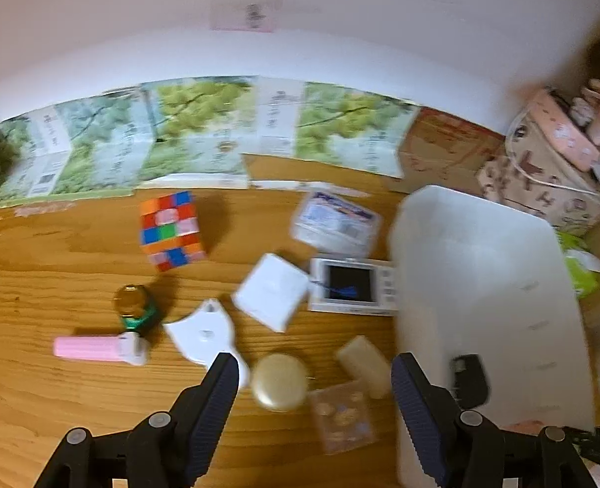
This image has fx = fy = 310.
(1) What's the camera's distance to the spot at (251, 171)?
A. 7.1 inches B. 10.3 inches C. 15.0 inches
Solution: C
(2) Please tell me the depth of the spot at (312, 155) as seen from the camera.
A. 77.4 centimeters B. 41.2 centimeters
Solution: B
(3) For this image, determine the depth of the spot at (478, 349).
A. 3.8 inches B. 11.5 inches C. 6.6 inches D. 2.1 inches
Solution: B
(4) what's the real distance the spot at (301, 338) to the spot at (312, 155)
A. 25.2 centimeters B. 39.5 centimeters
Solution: A
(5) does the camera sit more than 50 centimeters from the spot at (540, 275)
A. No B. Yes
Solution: A
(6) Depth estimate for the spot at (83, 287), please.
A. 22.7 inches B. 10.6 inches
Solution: B
